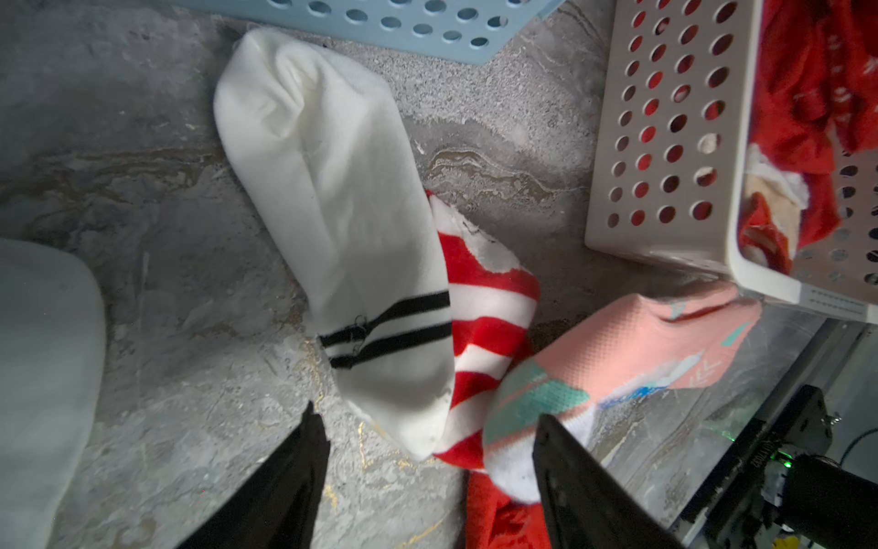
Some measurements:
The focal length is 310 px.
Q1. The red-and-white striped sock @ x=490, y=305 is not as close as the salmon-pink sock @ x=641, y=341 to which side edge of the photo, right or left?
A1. right

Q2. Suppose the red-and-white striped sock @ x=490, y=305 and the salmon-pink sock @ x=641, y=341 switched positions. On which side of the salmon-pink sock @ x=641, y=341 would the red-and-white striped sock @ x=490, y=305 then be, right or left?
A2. right

